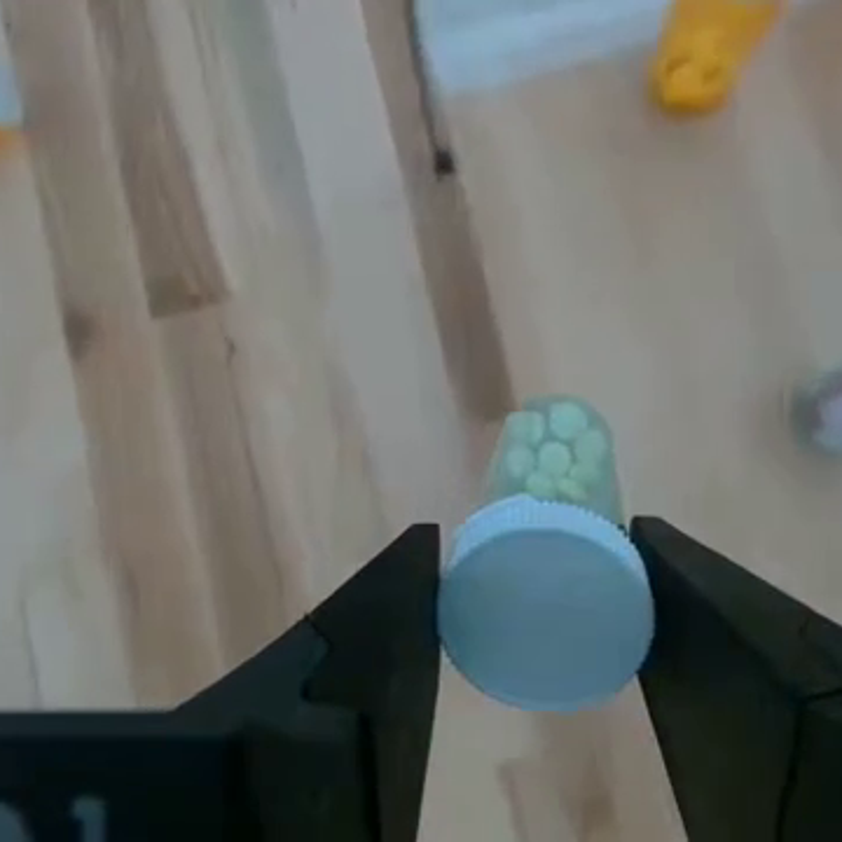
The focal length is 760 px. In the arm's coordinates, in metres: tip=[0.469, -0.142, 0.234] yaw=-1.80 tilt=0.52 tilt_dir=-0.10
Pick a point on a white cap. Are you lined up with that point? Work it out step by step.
White cap: pixel (543, 604)
Where the gripper would land: (528, 553)
Offset right in the image ~ 0.001 m
Offset up in the image ~ -0.006 m
Image right, in the arm's axes = (cos(yaw), sin(yaw)) = (cos(-1.80), sin(-1.80)) = (-0.227, -0.974)
Image up, in the arm's axes = (-sin(yaw), cos(yaw)) = (0.974, -0.227)
Move = offset right * image right + offset up * image up = 0.001 * (-0.227, -0.974) + (-0.006) * (0.974, -0.227) = (-0.006, 0.000) m
New position = tip + move = (0.469, -0.142) + (-0.006, 0.000) = (0.463, -0.142) m
Length of the move = sqrt((-0.006)**2 + 0.000**2) = 0.006 m
Lined up (within 0.02 m)? 0.006 < 0.02, so yes
